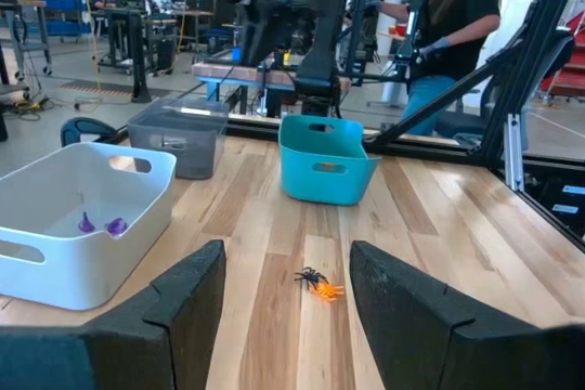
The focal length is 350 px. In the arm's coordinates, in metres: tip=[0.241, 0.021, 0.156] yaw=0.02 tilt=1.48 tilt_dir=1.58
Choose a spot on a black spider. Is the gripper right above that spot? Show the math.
Black spider: pixel (308, 275)
Where the gripper would land: below the image
Gap right in the image ≈ 0.052 m
Gap up in the image ≈ 0.211 m
Image right, in the arm's axes = (cos(yaw), sin(yaw)) = (cos(0.02), sin(0.02)) = (1.000, 0.020)
Image up, in the arm's axes = (-sin(yaw), cos(yaw)) = (-0.020, 1.000)
Move = gap right · image right + gap up · image up = 0.052 · (1.000, 0.020) + 0.211 · (-0.020, 1.000) = (0.048, 0.212) m
Goal = tip + move = (0.241, 0.021) + (0.048, 0.212) = (0.289, 0.233) m
Length of the move = √(0.048² + 0.212²) = 0.217 m
Lined up (within 0.02 m)? 0.217 ≥ 0.02, so no
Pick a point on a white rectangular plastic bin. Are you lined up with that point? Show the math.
White rectangular plastic bin: pixel (43, 263)
Where the gripper would land: below the image
Gap right in the image ≈ -0.175 m
Gap up in the image ≈ 0.139 m
Image right, in the arm's axes = (cos(yaw), sin(yaw)) = (cos(0.02), sin(0.02)) = (1.000, 0.020)
Image up, in the arm's axes = (-sin(yaw), cos(yaw)) = (-0.020, 1.000)
Move = gap right · image right + gap up · image up = -0.175 · (1.000, 0.020) + 0.139 · (-0.020, 1.000) = (-0.178, 0.136) m
Goal = tip + move = (0.241, 0.021) + (-0.178, 0.136) = (0.063, 0.157) m
Length of the move = √((-0.178)² + 0.136²) = 0.224 m
Lined up (within 0.02 m)? 0.224 ≥ 0.02, so no
